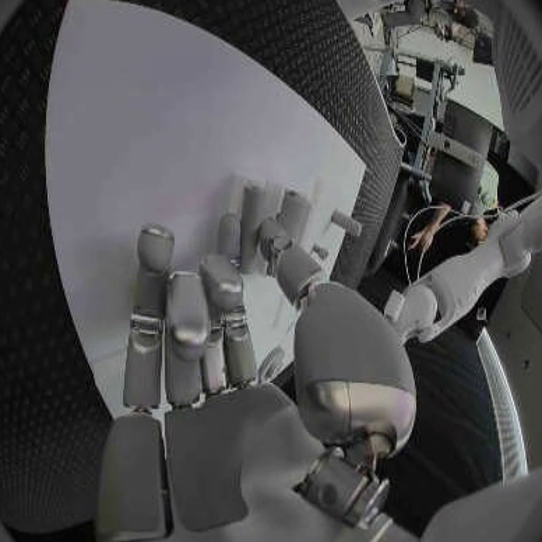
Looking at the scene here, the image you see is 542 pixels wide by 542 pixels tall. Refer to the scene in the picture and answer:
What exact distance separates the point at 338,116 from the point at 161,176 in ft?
0.662

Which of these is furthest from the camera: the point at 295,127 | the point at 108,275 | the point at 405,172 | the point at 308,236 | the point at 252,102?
the point at 405,172

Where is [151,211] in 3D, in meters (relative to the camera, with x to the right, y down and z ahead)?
(-0.069, -0.028, 0.093)

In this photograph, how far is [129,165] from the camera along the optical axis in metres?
0.074

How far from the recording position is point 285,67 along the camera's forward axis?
0.114 m

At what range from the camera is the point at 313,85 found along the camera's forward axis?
0.140m

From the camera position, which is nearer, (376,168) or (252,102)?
(252,102)

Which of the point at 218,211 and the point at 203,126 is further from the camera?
the point at 218,211

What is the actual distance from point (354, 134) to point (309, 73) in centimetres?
13.1

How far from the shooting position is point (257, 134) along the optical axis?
0.405 ft

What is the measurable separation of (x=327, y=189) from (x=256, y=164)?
0.407 ft

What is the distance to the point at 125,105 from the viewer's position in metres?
0.060

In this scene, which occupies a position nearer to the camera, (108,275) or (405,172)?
(108,275)

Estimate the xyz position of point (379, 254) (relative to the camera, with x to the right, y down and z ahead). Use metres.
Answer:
(0.854, -0.103, 1.337)

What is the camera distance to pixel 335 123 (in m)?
0.187

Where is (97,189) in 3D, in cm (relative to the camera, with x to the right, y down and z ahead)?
(-8.8, -3.4, 6.6)

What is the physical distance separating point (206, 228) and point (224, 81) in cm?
8.0

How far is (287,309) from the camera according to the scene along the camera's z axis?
278 mm

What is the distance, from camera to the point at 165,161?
0.088 metres

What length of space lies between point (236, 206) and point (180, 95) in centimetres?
7.3

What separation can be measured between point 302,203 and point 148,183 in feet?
0.365

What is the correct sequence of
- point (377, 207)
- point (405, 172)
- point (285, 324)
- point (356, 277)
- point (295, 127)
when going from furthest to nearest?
point (405, 172), point (356, 277), point (377, 207), point (285, 324), point (295, 127)

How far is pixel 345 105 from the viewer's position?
0.617ft
